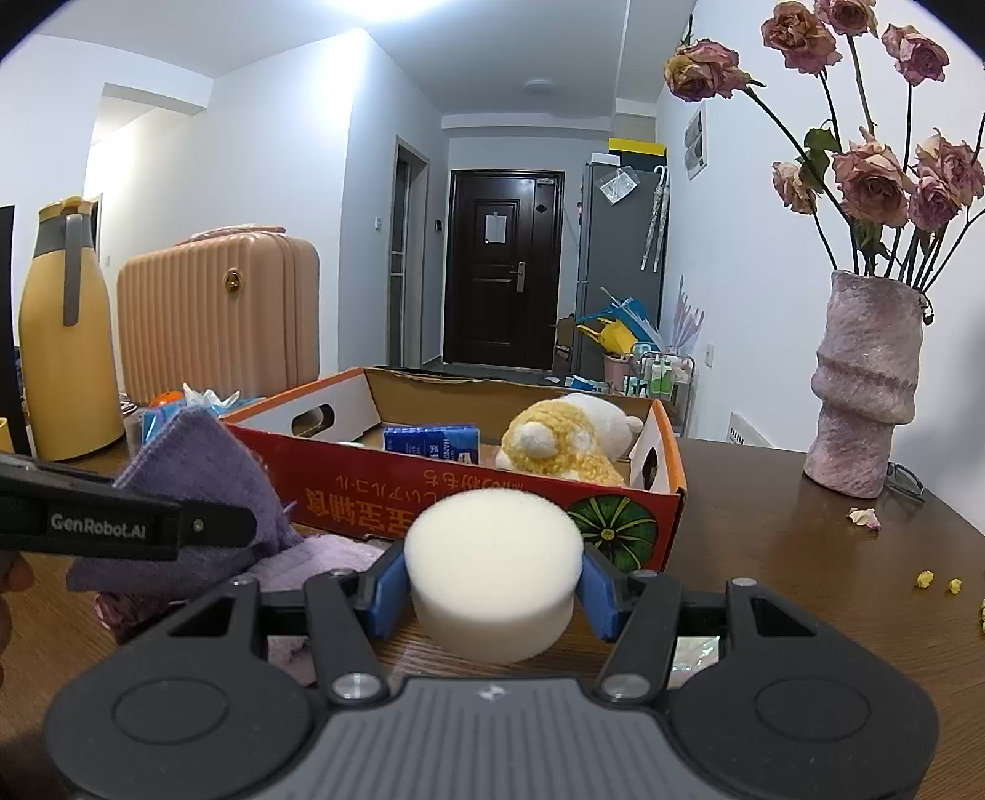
**Question:** Compared with 2 centimeters, is the round white sponge wider?
(A) No
(B) Yes
**Answer:** B

**Question:** In this photo, which way must the yellow plush toy travel vertically to reach the round white sponge: up or down?
(A) down
(B) up
**Answer:** A

**Question:** Camera-relative depth: does the yellow plush toy move closer or farther to get to the round white sponge?
(A) farther
(B) closer
**Answer:** B

**Question:** If the robot picked up the round white sponge and carried it over to the blue carton at pixel (431, 440), would it move up or down in the image?
(A) up
(B) down
**Answer:** A

